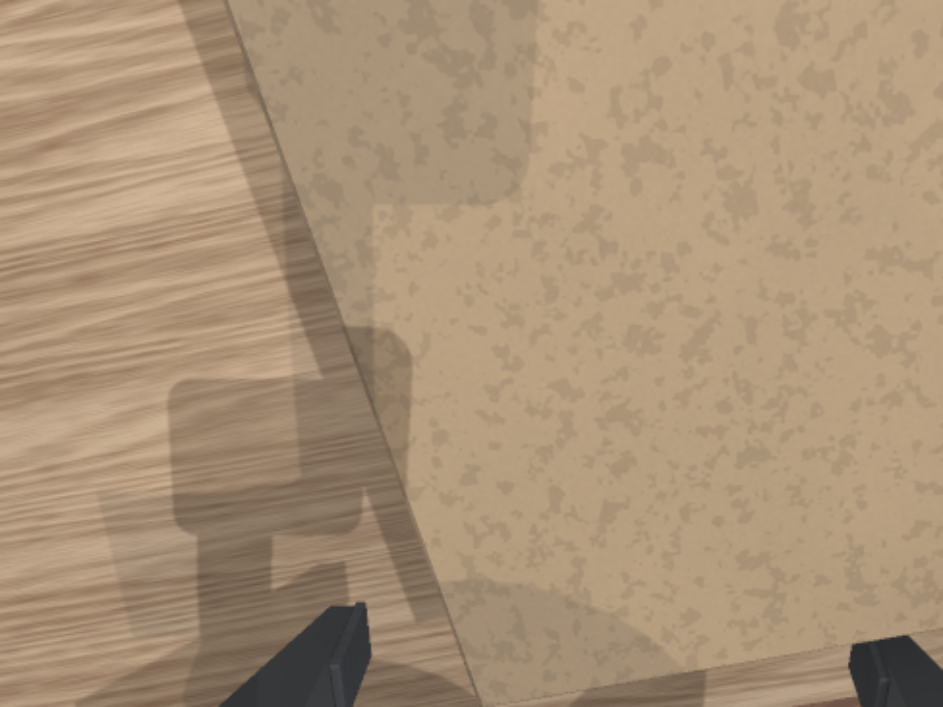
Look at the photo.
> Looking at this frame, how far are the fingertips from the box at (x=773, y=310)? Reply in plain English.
I'd put it at 2.6 in.
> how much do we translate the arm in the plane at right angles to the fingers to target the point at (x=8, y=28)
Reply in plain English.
Jog 4.3 in to the left and 3.4 in up.
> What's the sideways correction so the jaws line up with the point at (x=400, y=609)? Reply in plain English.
2.0 in to the left.
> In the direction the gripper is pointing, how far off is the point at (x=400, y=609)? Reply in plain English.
About 2.6 in along the axis.
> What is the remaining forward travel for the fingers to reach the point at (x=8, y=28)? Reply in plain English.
2.5 in more.
